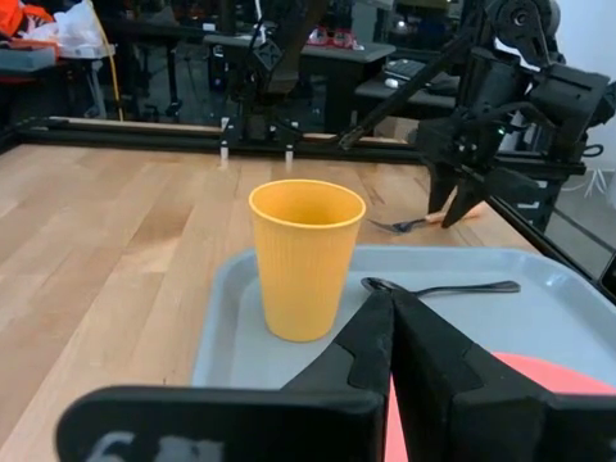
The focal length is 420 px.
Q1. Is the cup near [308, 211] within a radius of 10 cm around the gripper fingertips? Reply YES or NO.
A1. NO

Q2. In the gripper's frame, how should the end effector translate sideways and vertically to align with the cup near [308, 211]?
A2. left: 4.4 cm, then down: 3.9 cm

